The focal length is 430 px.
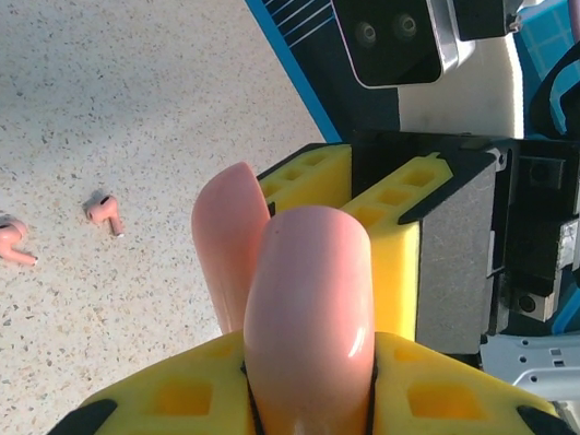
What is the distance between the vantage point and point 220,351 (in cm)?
8.1

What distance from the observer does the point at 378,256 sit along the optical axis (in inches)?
3.97

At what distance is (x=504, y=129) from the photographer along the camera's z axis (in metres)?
0.146

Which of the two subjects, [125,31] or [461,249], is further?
[125,31]

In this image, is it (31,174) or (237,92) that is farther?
(237,92)

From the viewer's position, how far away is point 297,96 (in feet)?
2.048

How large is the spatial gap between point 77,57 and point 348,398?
0.378m

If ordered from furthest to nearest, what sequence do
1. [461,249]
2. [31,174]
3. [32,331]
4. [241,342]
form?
[31,174]
[32,331]
[461,249]
[241,342]

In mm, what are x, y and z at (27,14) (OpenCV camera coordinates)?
(-204, -158, 331)

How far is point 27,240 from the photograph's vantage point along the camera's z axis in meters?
0.280

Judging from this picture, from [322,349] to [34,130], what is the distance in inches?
12.49

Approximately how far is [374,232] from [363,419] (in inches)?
1.76

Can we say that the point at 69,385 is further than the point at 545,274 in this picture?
Yes

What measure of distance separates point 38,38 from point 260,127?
0.252 metres

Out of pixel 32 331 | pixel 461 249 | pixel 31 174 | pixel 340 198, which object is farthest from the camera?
pixel 31 174

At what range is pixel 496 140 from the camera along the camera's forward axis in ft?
0.420

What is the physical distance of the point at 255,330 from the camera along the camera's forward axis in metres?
0.066

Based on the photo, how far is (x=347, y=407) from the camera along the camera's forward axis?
0.215 ft

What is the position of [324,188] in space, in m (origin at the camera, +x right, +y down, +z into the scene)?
(0.013, -0.010, 0.150)

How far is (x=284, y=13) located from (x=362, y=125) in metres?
0.213

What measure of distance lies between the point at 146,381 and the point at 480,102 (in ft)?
0.450

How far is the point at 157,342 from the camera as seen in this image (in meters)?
0.327

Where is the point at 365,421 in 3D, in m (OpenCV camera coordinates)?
(0.012, 0.033, 0.070)
